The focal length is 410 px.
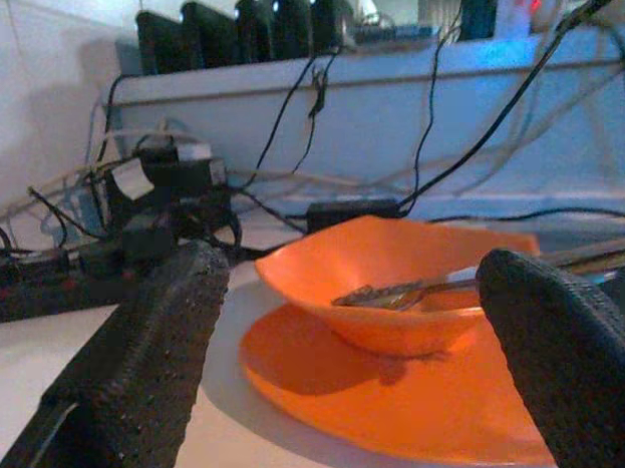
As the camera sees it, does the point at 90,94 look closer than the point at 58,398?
No

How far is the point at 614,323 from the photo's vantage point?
62 mm

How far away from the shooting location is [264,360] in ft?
0.861

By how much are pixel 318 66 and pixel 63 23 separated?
39.8cm

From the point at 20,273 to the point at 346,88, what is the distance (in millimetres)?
448

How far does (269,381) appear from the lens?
0.793 ft

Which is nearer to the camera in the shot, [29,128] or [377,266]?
[377,266]

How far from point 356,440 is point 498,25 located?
571 millimetres

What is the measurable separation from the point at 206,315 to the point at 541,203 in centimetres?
57.4

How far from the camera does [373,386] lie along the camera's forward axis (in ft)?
0.805

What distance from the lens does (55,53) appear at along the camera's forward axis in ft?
1.985

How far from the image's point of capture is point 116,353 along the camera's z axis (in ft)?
0.201

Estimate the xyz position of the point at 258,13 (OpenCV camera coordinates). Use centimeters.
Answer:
(-8.6, -35.0, 64.5)

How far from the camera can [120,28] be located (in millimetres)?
721

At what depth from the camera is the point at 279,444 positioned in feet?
0.705

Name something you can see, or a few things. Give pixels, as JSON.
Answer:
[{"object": "orange bowl", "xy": [395, 333]}]

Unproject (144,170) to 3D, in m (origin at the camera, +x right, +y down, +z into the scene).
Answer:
(-0.236, -0.088, 0.575)

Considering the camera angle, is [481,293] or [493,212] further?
[493,212]
